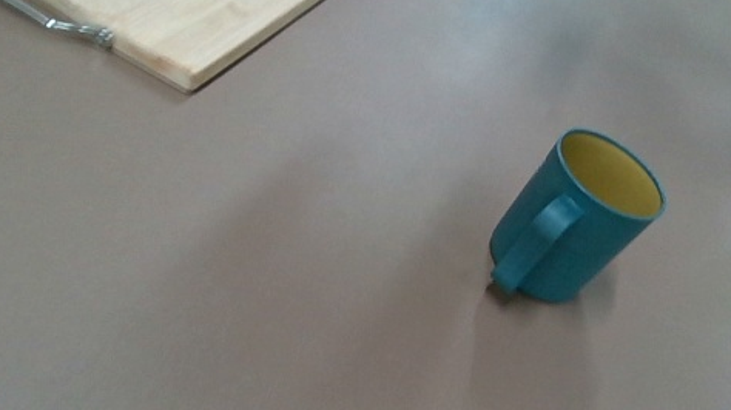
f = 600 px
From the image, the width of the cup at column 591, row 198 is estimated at 0.07 meters.
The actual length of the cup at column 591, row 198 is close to 0.13 meters.
